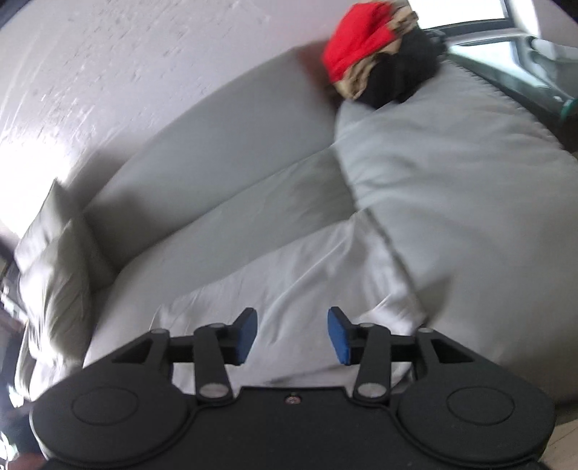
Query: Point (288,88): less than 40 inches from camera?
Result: yep
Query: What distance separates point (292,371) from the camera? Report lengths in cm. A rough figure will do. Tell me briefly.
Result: Point (292,371) sits 24 centimeters from the camera.
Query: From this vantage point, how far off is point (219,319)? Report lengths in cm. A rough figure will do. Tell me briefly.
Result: The range from the camera to point (219,319) is 35 centimeters.
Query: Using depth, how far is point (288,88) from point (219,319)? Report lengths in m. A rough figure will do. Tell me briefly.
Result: Measured point to point, point (288,88) and point (219,319) are 0.47 meters apart.
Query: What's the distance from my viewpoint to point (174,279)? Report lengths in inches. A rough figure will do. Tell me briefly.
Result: In camera coordinates, point (174,279) has a depth of 20 inches.
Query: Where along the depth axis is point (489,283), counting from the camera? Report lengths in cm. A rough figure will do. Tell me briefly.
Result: The distance from the camera to point (489,283) is 17 centimeters.
